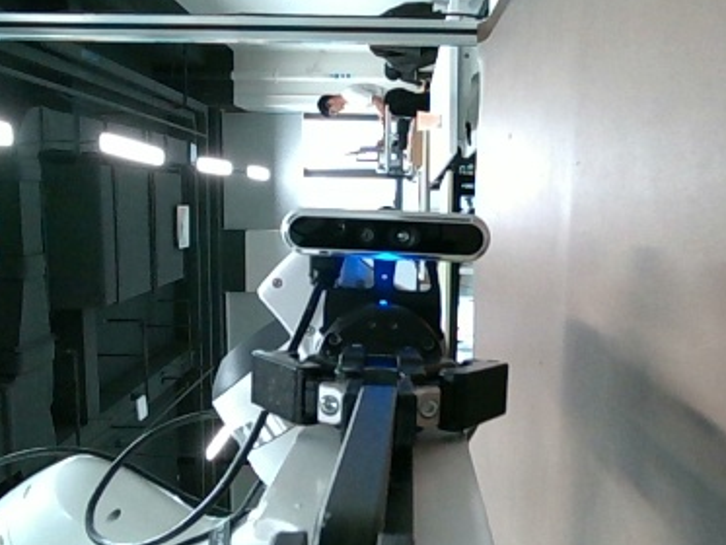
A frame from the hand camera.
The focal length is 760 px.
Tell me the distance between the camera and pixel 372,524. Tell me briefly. Looks like 0.157 m.
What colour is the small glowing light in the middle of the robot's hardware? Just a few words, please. Bright blue
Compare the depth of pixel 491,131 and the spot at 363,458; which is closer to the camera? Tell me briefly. The spot at 363,458, I think.
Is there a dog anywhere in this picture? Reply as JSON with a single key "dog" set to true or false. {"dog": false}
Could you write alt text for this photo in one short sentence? A sideways view of a robot arm with a gripper and a camera beside a pale surface, with people in the background.
